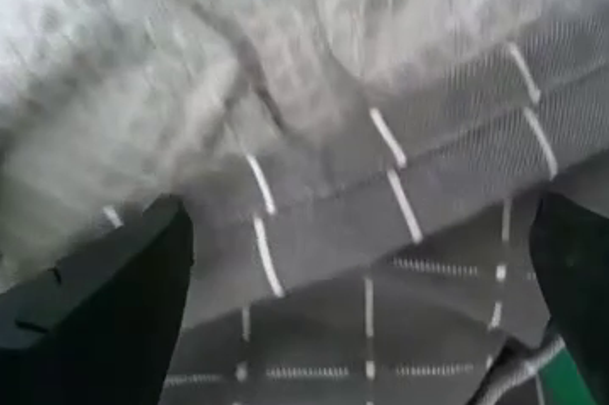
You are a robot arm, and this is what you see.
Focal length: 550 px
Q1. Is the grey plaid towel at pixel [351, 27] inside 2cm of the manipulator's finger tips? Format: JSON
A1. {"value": false}

